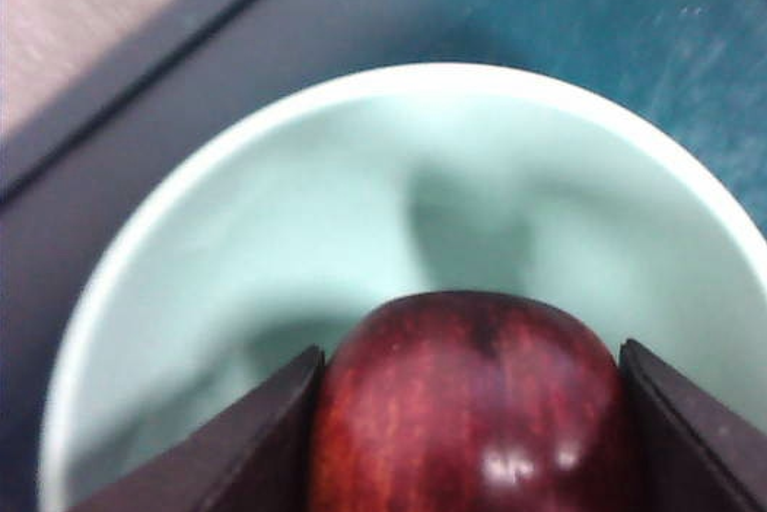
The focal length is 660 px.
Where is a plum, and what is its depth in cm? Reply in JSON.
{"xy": [474, 420], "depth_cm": 8.9}
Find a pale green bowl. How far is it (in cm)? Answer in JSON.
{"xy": [216, 247], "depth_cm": 12.6}
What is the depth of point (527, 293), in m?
0.161
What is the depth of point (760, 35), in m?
0.180
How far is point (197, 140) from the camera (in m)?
0.161
